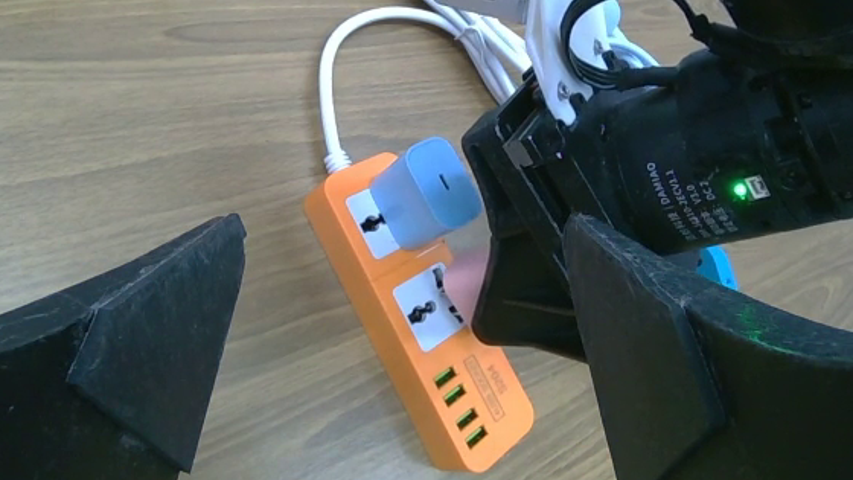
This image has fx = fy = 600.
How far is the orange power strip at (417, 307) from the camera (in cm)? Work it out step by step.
Physical size: about 15.6 cm
Opposite edges: (346, 169), (496, 460)
Size in the image = sqrt((496 - 346)^2 + (460 - 169)^2) = 327 px
Depth = focal length * physical size / size in the image = 600 * 15.6 / 327 = 28.6 cm
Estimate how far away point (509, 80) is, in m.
0.390
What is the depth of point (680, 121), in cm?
17.7
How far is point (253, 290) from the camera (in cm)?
28.3
